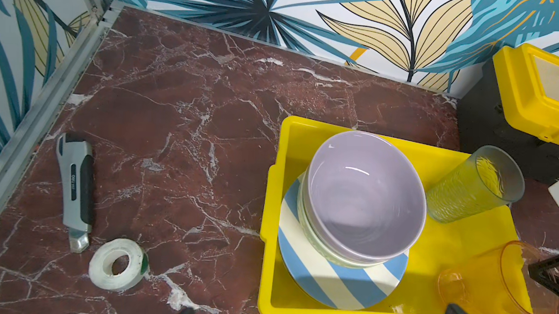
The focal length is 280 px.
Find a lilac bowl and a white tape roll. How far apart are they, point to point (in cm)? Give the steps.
Lilac bowl: pixel (363, 193), depth ~ 39.3 cm
White tape roll: pixel (120, 247), depth ~ 33.7 cm
Difference in the image plane ~ 30.8 cm
Depth difference = 39.3 - 33.7 = 5.6 cm
Distance = sqrt(difference in the image plane**2 + depth difference**2) = sqrt(30.8**2 + 5.6**2) = 31.3 cm
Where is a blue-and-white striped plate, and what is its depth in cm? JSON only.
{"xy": [343, 288], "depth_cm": 37.8}
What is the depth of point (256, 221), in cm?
42.3
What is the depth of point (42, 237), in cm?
34.3
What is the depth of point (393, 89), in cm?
63.3
